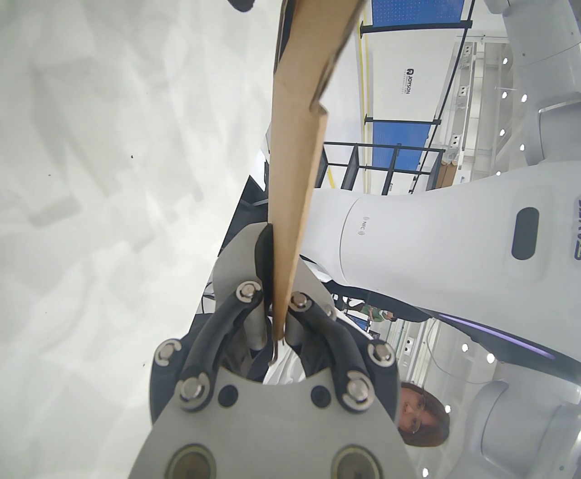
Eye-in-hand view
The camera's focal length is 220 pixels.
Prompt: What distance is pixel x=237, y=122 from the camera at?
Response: 332 mm.

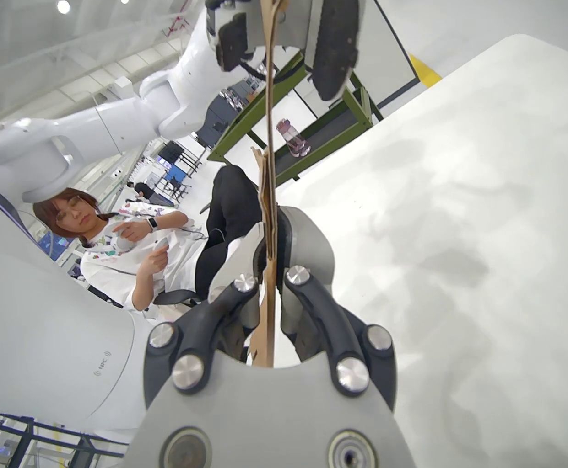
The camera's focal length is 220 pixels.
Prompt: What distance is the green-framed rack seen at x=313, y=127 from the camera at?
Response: 1050 mm.

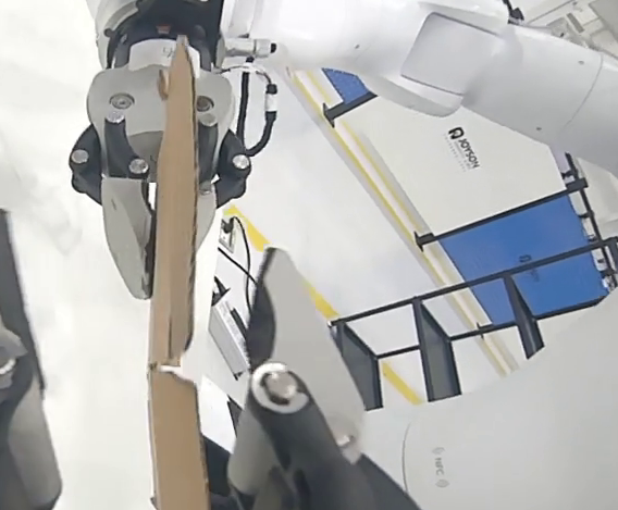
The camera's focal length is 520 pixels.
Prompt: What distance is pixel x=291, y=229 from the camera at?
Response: 2514 mm.

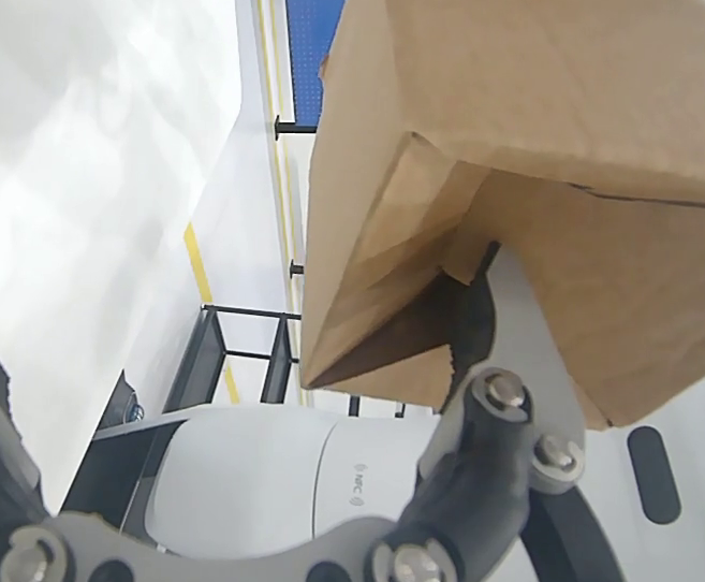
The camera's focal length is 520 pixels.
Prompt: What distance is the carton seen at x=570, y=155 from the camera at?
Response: 80 mm.

